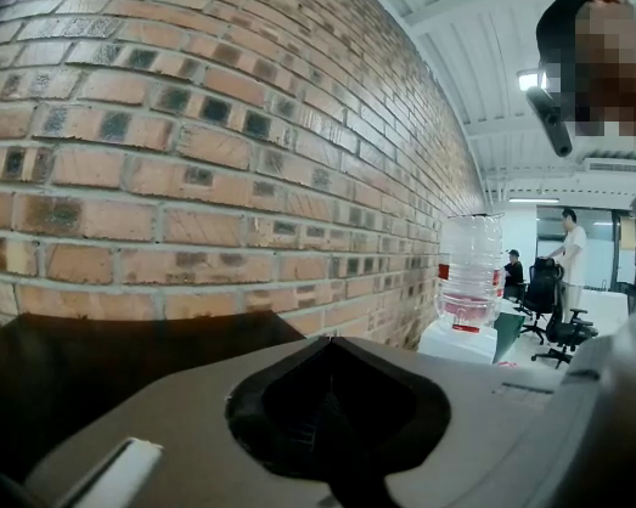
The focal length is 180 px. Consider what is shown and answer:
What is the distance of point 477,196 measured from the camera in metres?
2.034

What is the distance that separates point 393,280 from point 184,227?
0.586 m

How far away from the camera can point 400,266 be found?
614mm

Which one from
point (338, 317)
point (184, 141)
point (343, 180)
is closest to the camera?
point (184, 141)

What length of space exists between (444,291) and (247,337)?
68.0 centimetres

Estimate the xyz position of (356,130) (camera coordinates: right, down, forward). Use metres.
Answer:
(0.098, -0.317, 0.404)

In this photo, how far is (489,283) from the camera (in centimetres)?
50.4

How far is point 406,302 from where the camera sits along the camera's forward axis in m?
0.686

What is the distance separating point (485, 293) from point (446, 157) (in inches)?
35.66

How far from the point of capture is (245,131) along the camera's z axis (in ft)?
0.825

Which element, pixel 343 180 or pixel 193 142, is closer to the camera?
pixel 193 142

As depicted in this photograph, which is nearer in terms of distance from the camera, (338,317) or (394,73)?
(338,317)

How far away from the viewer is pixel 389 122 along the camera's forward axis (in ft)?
1.616

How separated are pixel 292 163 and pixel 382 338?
24.08 inches

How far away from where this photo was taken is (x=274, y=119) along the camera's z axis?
27.6 centimetres

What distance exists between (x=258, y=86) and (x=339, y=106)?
20.7 centimetres

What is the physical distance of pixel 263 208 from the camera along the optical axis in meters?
0.293

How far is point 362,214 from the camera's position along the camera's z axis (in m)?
0.452

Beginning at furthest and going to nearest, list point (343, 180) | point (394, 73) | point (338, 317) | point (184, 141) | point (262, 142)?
1. point (394, 73)
2. point (338, 317)
3. point (343, 180)
4. point (262, 142)
5. point (184, 141)

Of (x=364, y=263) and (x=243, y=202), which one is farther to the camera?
(x=364, y=263)

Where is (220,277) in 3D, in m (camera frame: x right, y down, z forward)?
(-0.150, 0.038, 0.266)

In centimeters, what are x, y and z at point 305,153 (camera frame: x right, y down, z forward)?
(-2.5, -19.5, 32.7)

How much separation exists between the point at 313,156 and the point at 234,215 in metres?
0.196
